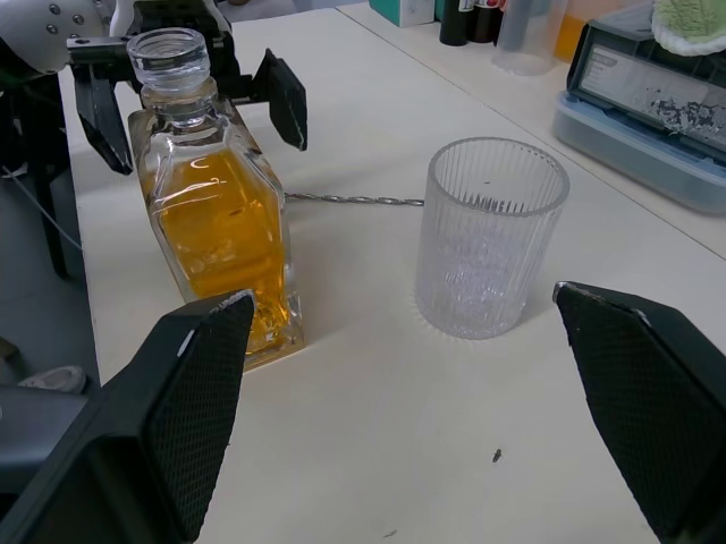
<question>Which is closest to the camera between point column 575, row 350 and point column 312, row 388?</question>
<answer>Pretty sure it's point column 575, row 350.</answer>
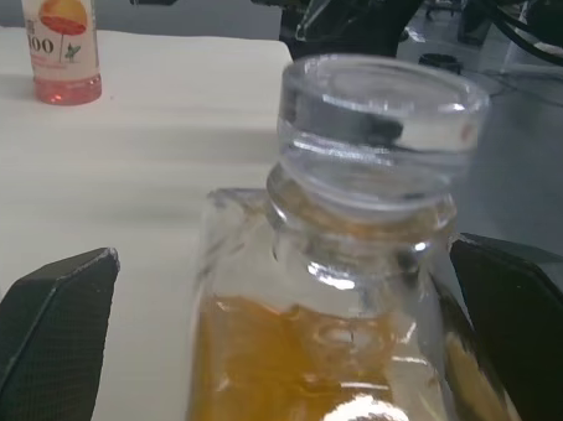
<question>Which is closest to the camera between point column 122, row 89 and point column 481, row 302?</question>
<answer>Pretty sure it's point column 481, row 302.</answer>
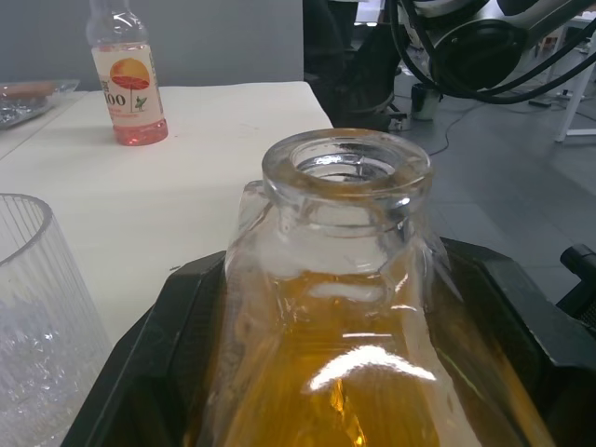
<question>Which is closest to the camera between point column 470, row 28 and the juice bottle at column 126, row 79?</question>
<answer>Pretty sure it's point column 470, row 28.</answer>
